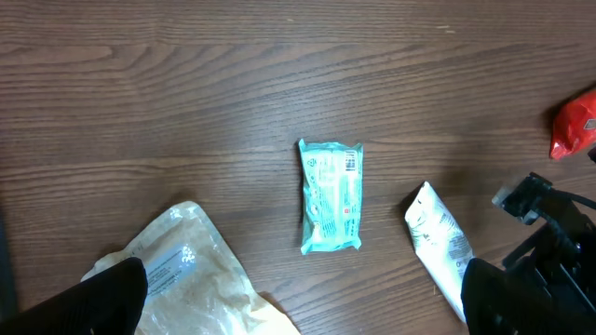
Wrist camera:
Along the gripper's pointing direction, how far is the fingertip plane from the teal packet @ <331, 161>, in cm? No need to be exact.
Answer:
24
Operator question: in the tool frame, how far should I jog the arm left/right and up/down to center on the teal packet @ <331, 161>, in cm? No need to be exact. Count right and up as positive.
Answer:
[4, -7]
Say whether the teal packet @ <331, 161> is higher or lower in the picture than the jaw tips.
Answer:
higher
